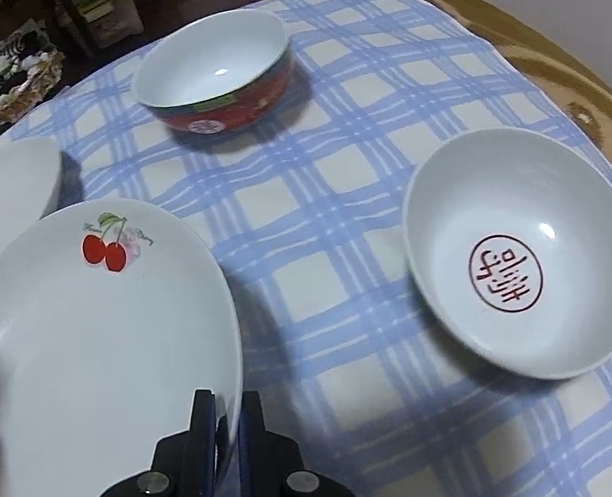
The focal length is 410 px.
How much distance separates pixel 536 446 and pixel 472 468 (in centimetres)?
3.4

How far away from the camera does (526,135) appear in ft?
0.56

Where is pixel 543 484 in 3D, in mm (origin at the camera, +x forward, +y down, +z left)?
(133, 95, -111)

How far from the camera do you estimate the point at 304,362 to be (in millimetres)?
177

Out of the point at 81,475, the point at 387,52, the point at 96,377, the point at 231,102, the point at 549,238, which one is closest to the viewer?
the point at 81,475

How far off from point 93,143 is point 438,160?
0.861 ft

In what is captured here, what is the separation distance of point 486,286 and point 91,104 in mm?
339

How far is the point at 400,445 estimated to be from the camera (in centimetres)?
15.1

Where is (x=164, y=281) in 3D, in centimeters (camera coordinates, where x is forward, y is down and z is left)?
(16.2, 1.3, 5.9)

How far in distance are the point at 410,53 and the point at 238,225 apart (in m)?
0.20

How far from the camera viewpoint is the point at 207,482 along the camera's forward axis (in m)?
0.07

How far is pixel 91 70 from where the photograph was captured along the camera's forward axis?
1.17 m

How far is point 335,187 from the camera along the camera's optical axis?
0.23 meters

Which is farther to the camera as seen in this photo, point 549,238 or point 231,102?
point 231,102

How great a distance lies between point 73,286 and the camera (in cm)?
17.7

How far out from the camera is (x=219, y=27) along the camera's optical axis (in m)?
0.27

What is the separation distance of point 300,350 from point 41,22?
61.58 inches

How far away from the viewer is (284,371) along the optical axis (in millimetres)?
175

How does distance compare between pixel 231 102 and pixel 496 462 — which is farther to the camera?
pixel 231 102

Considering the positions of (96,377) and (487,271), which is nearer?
(96,377)

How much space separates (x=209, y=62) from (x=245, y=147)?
0.265ft

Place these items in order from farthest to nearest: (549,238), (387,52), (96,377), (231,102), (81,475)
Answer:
(387,52) → (231,102) → (549,238) → (96,377) → (81,475)

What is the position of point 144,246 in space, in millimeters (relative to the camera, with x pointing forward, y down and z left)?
(166, -2, 69)
